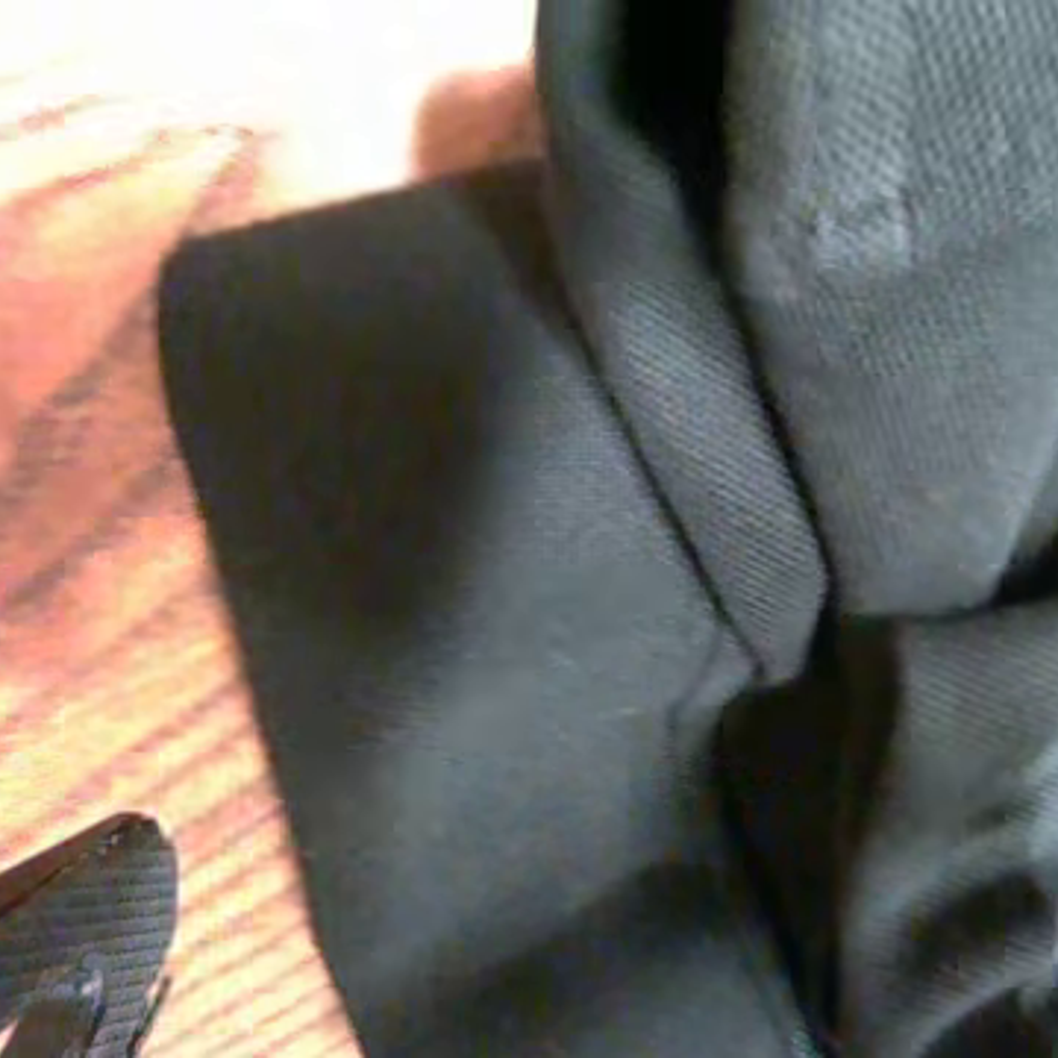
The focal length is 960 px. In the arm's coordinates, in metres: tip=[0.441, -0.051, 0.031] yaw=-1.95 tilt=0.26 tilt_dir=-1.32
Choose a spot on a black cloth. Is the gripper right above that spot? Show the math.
Black cloth: at (880, 471)
Spot straight below the gripper: (576, 725)
Offset right in the image ≈ 0.031 m
Offset up in the image ≈ 0.036 m
Image right, in the arm's axes = (cos(yaw), sin(yaw)) = (cos(-1.95), sin(-1.95)) = (-0.370, -0.929)
Image up, in the arm's axes = (-sin(yaw), cos(yaw)) = (0.929, -0.370)
Move = offset right × image right + offset up × image up = 0.031 × (-0.370, -0.929) + 0.036 × (0.929, -0.370) = (0.022, -0.042) m
Goal = tip + move = (0.441, -0.051) + (0.022, -0.042) = (0.463, -0.093) m
Length of the move = √(0.022² + (-0.042)²) = 0.047 m
Lined up (within 0.02 m)? 0.047 ≥ 0.02, so no
